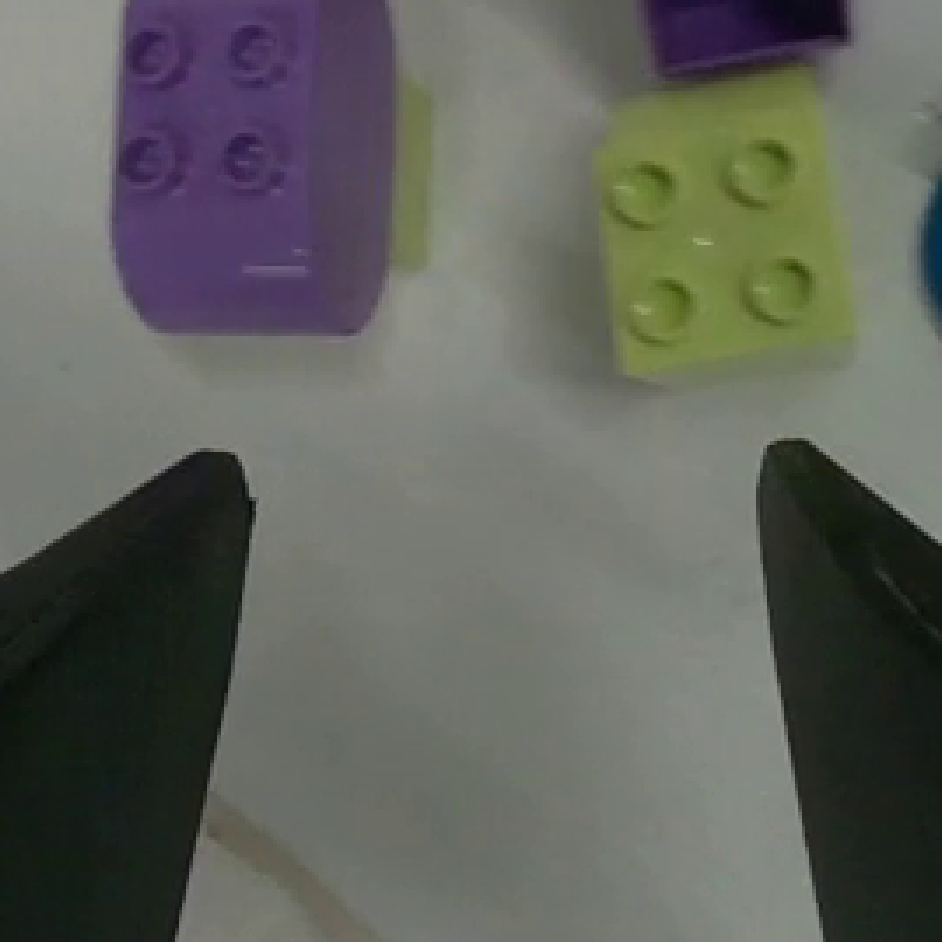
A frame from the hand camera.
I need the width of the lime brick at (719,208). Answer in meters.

~0.031 meters

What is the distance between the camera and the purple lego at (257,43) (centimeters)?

~20.2 centimeters

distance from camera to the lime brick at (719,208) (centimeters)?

~18.5 centimeters

